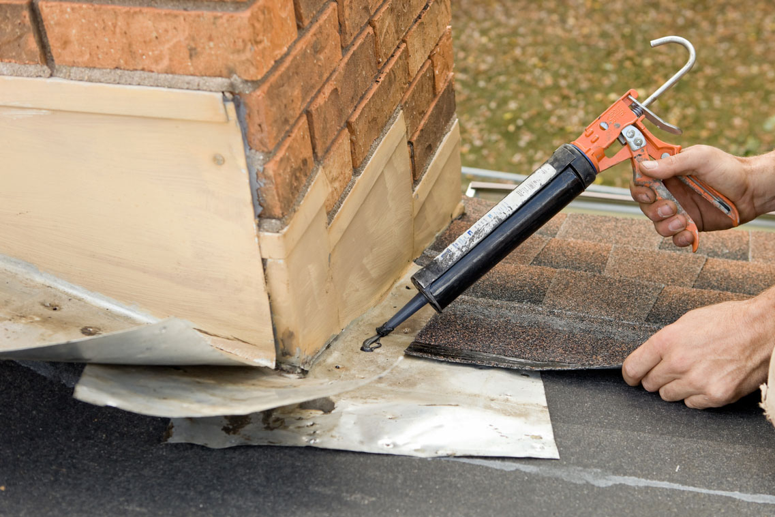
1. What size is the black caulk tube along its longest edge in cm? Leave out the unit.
23.4
